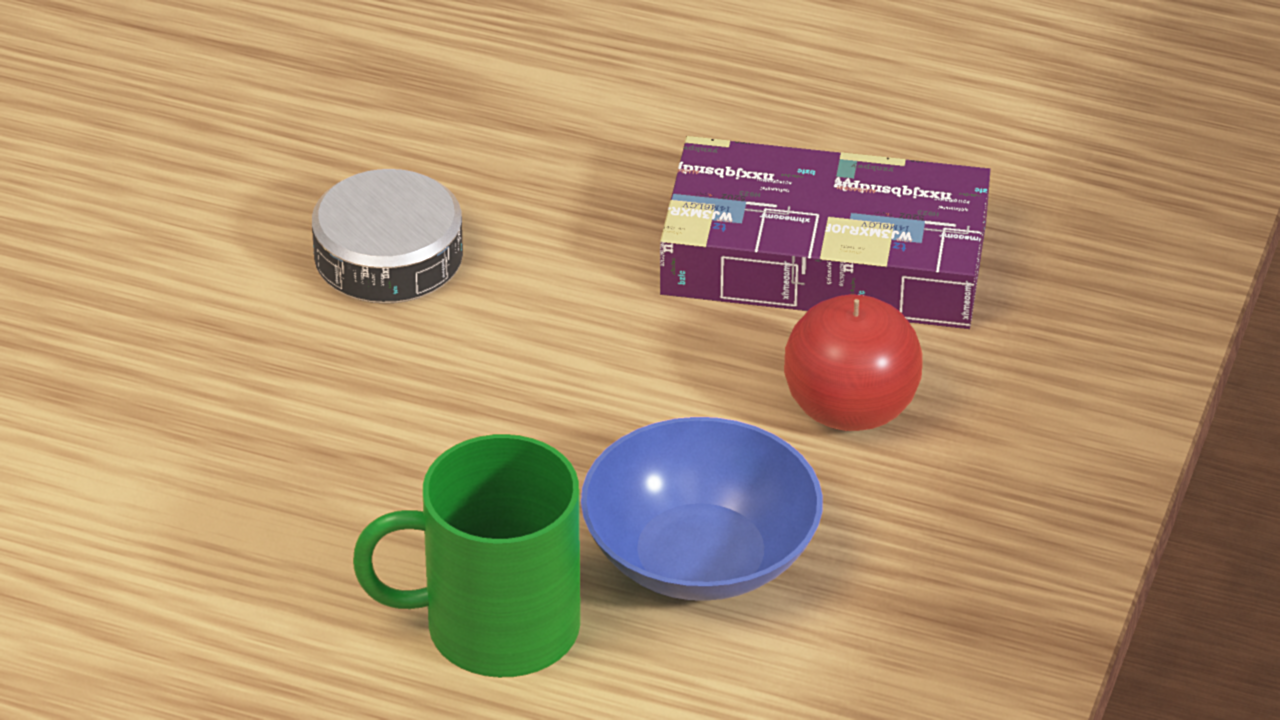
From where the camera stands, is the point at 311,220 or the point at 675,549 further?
the point at 311,220

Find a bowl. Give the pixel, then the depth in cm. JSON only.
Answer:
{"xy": [701, 506], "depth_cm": 207.0}

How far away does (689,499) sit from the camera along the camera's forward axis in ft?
6.796

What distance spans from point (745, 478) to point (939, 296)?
17.8cm

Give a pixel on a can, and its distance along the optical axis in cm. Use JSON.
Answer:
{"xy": [387, 236], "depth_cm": 218.5}

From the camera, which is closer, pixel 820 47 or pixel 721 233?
pixel 721 233

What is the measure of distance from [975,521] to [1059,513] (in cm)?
4.6

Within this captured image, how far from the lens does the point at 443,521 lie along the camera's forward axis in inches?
75.95

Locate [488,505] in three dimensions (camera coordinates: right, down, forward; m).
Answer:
(-0.078, 0.075, 2.005)

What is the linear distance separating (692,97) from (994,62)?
18.7 centimetres

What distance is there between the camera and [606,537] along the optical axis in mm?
2029

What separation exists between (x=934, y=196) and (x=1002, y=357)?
4.13 inches

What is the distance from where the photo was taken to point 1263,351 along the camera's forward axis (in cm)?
309.0

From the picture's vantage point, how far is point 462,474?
1982 mm

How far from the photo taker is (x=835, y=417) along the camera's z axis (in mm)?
2089

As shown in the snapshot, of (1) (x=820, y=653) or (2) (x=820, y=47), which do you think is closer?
(1) (x=820, y=653)

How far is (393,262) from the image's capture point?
217.2 centimetres

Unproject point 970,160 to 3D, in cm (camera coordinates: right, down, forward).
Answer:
(19.5, -11.8, 229.2)

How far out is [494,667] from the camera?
1.978 metres
